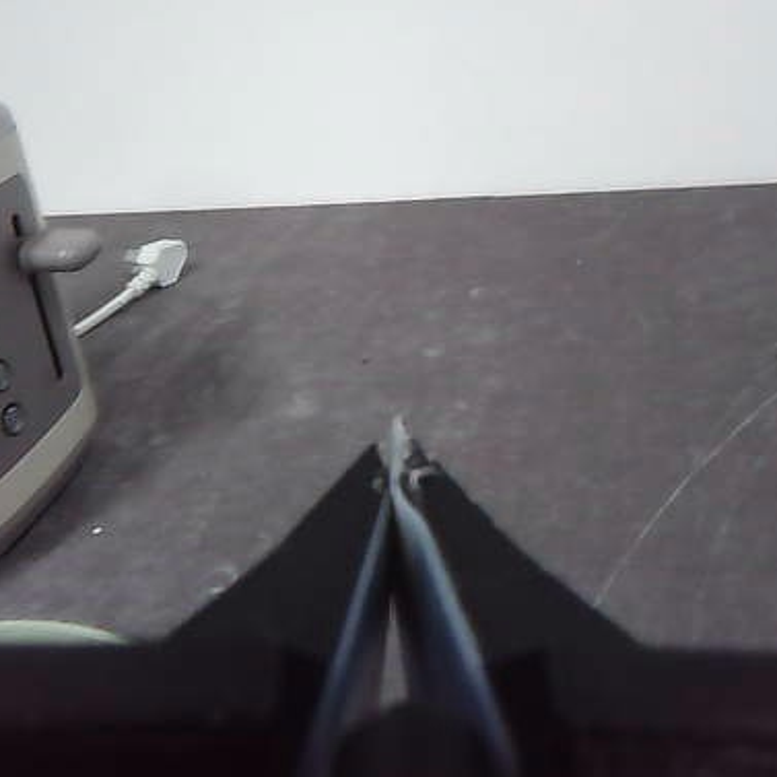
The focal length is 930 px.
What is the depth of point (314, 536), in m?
0.100
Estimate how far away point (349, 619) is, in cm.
8.6
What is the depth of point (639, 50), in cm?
73.5
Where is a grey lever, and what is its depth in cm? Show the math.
Position in the image: (56, 250)
Edge pixels: (19, 251), (99, 251)
Span in pixels = 99 − 19 = 80 px
Physical span ≈ 3.3 cm
Depth = focal length × physical span / span in pixels = 930 × 3.3 / 80 = 38.4 cm
